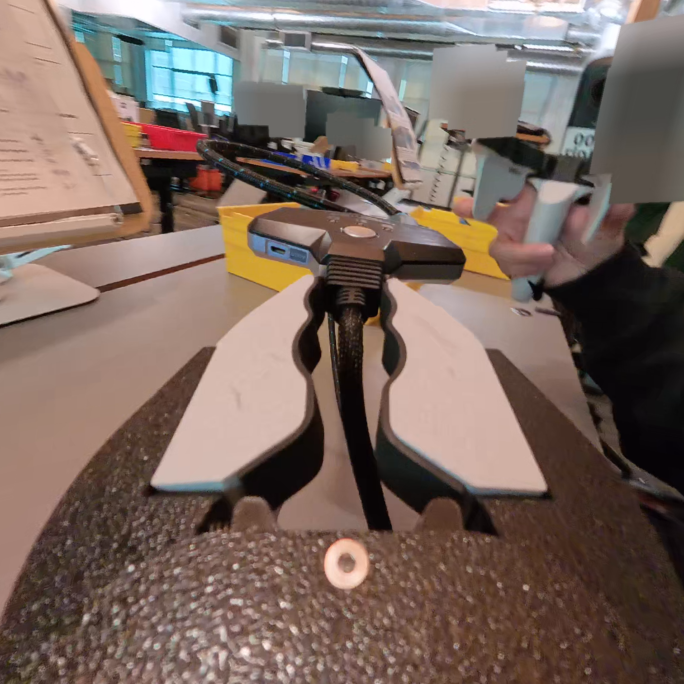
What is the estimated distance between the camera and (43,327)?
382 millimetres

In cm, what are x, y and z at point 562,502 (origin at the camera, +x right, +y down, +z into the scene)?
(3.6, 2.6, 6.2)

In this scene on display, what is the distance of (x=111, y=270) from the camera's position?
531 mm

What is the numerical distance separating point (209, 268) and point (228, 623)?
0.612 m

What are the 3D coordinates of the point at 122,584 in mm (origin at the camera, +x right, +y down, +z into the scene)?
(-28, 31, 51)

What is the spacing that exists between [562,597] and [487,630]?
1.1 centimetres

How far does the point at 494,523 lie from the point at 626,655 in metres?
0.019

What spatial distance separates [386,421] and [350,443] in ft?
0.143

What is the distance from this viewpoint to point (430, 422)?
0.075 metres

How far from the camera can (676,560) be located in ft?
1.014

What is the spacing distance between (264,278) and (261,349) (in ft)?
1.587

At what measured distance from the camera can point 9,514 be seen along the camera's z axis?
216mm

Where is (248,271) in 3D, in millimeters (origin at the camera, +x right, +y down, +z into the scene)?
(-148, -113, 568)

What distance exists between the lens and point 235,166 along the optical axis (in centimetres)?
18.6

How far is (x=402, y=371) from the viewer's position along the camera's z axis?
86 millimetres

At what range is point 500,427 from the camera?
0.073m

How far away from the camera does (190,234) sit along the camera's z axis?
761 millimetres
